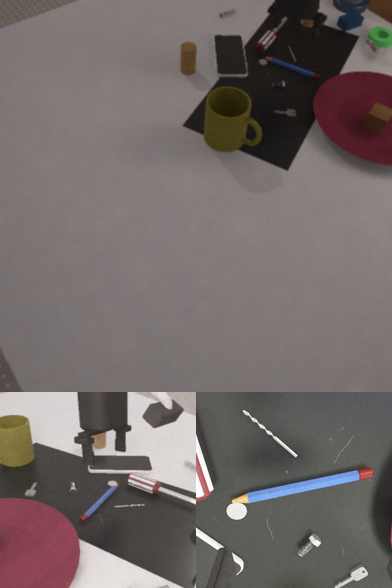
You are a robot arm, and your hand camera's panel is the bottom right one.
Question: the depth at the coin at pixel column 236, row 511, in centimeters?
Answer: That's 19.5 cm.

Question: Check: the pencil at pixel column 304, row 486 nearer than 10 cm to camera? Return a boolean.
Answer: False

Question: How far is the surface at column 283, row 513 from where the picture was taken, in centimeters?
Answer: Close to 20.6 cm.

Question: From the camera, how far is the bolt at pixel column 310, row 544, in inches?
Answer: 8.5 in.

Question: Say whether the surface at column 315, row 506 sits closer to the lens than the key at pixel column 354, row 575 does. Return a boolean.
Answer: True

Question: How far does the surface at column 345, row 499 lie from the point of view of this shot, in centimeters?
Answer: Estimated at 21.0 cm.

